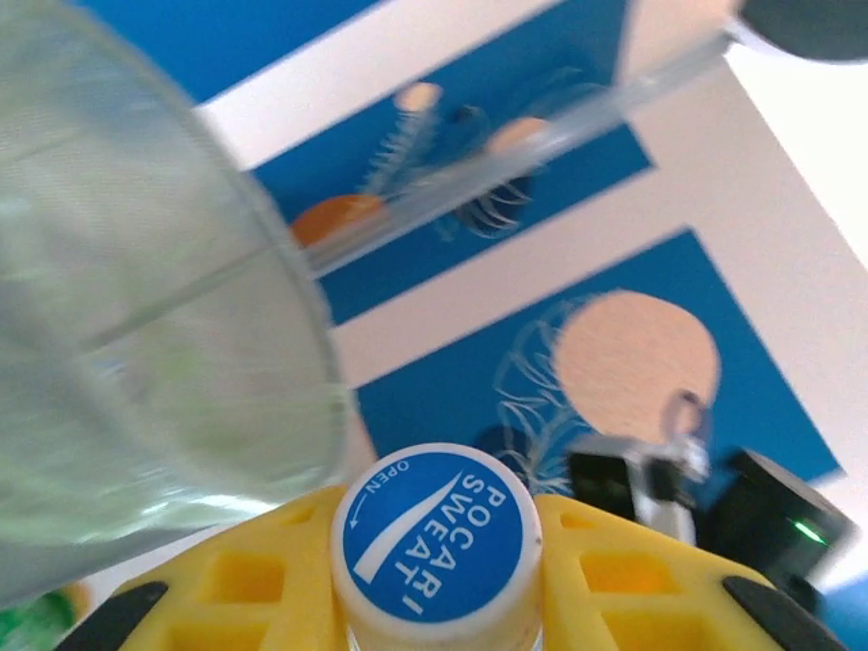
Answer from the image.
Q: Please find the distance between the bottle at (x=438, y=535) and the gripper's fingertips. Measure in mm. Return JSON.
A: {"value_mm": 22}
